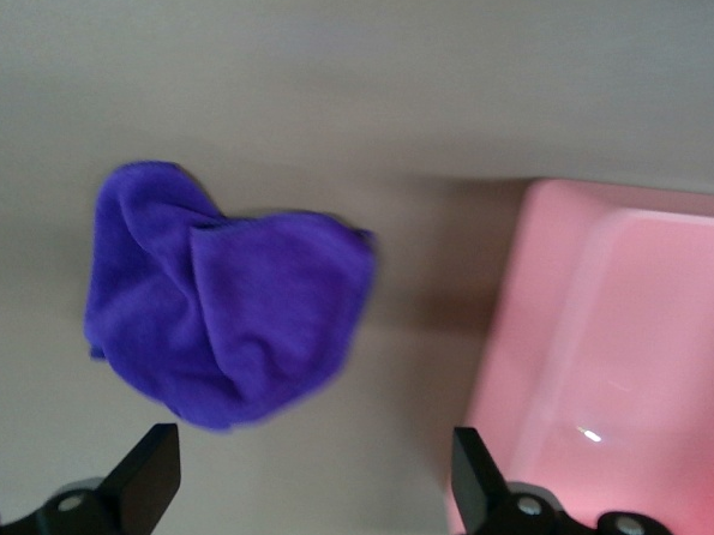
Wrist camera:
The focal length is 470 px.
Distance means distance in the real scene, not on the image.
For the log: distance between the point at (592,316) and the point at (437,283)?
~119 millimeters
Measure the pink bin at (612,374) to the point at (58,373), straight line.
~426 millimeters
Okay, the pink bin at (612,374) versus the point at (83,76): which one's closer to the camera?
The point at (83,76)
what depth is the point at (58,373) at
~345 millimeters
Find the distance between the point at (496,251) and the point at (363,336).
~112 millimeters
More than 500 millimeters between the camera and the point at (496,251)?
No
How far off is the point at (437,283) from whoever took this picture?
~326 millimeters
